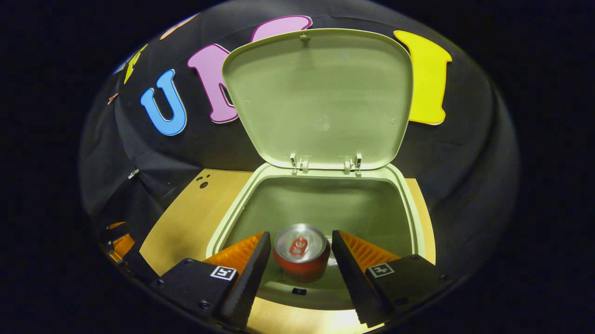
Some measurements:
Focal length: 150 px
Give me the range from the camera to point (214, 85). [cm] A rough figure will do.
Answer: 29
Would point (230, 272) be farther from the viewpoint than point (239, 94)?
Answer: No
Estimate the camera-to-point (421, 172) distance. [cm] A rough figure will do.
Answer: 40
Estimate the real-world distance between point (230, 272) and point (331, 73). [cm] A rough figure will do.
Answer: 19
